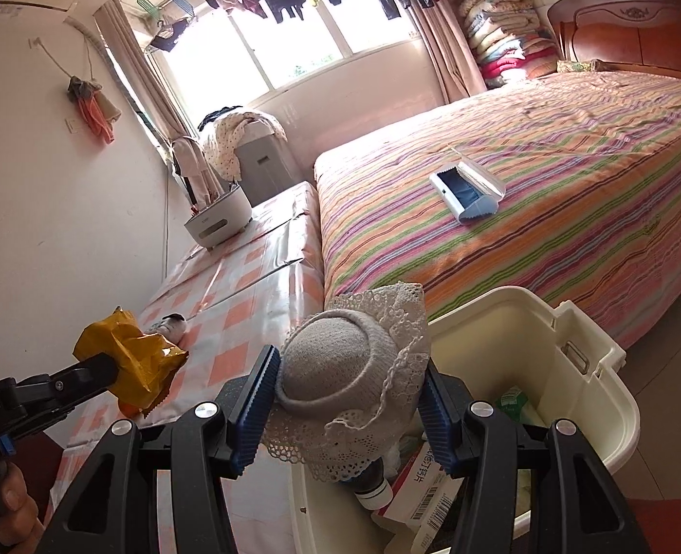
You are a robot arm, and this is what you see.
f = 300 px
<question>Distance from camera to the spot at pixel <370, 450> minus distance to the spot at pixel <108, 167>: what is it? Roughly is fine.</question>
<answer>I'd say -91 cm.</answer>
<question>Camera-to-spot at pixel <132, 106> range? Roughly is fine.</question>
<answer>Looks like 125 cm.</answer>
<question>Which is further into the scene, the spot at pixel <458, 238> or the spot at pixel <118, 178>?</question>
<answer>Farther: the spot at pixel <118, 178></answer>
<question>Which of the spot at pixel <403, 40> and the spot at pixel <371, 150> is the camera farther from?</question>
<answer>The spot at pixel <403, 40> is further.</answer>
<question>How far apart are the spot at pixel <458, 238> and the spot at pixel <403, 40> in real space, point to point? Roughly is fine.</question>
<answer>Roughly 283 cm in a straight line.</answer>
